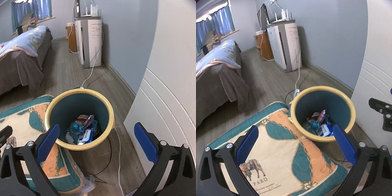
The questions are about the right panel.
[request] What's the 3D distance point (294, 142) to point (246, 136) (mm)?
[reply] Best guess: 240 millimeters.
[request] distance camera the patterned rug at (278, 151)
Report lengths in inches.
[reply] It's 10.9 inches away.
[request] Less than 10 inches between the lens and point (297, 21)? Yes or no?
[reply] no
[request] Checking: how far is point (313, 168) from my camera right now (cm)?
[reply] About 21.6 centimeters.
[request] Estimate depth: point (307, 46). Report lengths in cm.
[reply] It's about 87.8 centimeters away.
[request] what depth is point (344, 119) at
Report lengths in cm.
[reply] That's 36.3 centimeters.
